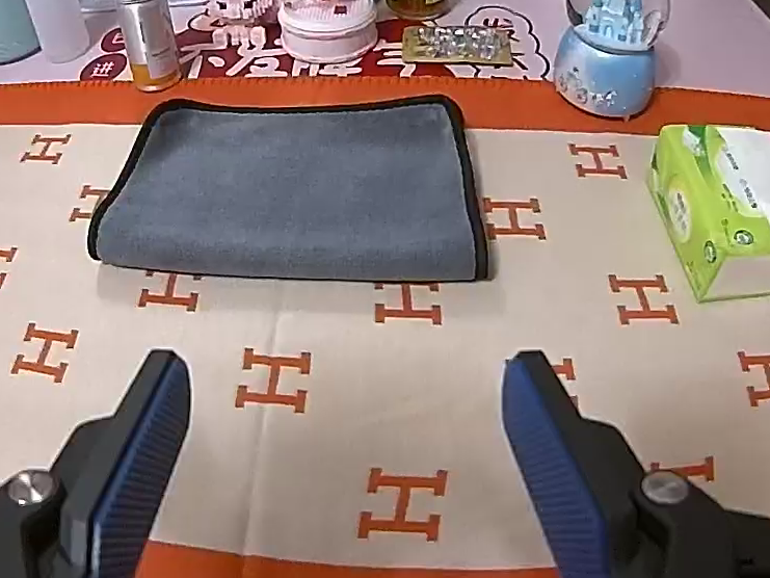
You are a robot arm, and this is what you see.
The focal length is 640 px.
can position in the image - column 149, row 35
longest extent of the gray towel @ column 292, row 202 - 30 centimeters.
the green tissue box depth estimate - 40 centimeters.
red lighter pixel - Can't see any red lighter.
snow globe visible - YES.
